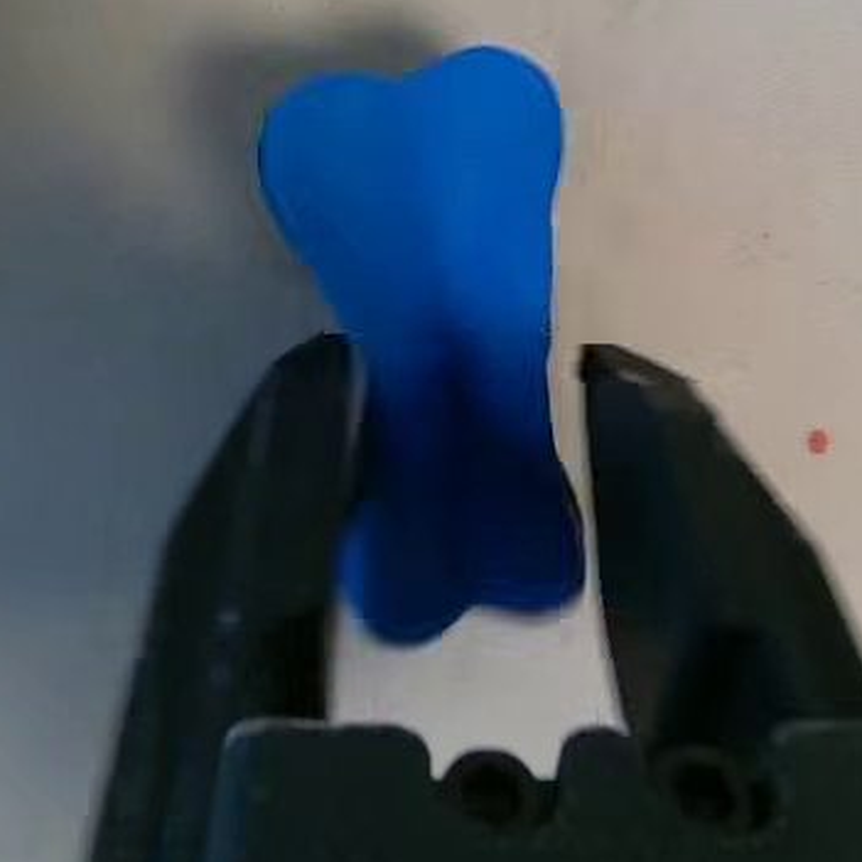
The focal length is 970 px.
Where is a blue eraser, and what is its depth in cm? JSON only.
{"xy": [411, 187], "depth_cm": 10.7}
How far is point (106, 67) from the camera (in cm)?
13.4
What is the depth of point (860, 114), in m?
0.137
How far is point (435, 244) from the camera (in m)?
0.109
